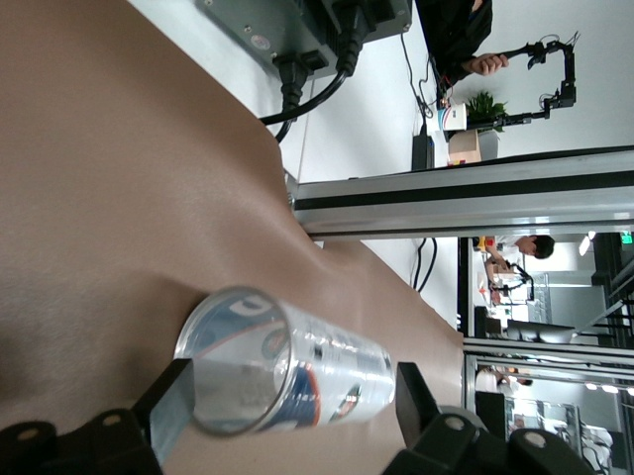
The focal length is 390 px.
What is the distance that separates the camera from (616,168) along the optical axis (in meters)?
0.228

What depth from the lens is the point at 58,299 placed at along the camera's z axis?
0.157m

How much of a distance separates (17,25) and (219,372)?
17.3 cm

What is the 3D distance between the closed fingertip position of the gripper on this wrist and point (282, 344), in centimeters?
4.6

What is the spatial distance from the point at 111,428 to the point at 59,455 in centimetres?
1.3

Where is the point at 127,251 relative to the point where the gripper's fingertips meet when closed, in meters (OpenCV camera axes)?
(-0.084, -0.057, 0.022)

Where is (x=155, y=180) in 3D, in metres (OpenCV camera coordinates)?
(-0.087, -0.032, 0.202)

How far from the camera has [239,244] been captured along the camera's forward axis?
26.0 cm

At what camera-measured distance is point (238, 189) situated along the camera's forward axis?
25.6cm

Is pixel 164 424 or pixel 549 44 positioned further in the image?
pixel 549 44

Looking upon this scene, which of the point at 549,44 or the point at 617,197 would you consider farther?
the point at 549,44

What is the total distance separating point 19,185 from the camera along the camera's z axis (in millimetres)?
145

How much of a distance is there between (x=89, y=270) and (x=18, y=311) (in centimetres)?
3.1

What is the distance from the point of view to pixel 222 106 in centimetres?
23.8

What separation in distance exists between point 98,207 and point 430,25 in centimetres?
156.7

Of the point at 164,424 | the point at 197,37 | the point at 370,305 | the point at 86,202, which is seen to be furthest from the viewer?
the point at 370,305

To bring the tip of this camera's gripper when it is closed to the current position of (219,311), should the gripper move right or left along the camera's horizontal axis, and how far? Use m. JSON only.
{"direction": "left", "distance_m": 0.048}

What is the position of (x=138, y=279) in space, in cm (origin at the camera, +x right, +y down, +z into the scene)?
(-9.1, 1.9, 19.1)

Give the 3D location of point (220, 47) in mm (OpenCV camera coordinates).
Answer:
(-71, -139, 272)

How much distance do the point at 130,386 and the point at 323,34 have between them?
0.264 metres

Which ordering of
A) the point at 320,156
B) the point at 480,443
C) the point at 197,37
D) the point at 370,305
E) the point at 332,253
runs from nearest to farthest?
the point at 480,443 → the point at 197,37 → the point at 332,253 → the point at 320,156 → the point at 370,305

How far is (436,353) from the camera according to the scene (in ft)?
3.051

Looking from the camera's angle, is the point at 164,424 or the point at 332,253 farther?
the point at 332,253

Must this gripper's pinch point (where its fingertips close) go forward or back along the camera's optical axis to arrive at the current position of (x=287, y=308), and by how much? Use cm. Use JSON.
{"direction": "forward", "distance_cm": 6.0}

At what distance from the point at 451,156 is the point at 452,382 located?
74.8 centimetres

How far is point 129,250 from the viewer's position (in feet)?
0.615

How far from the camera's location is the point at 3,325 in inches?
5.48
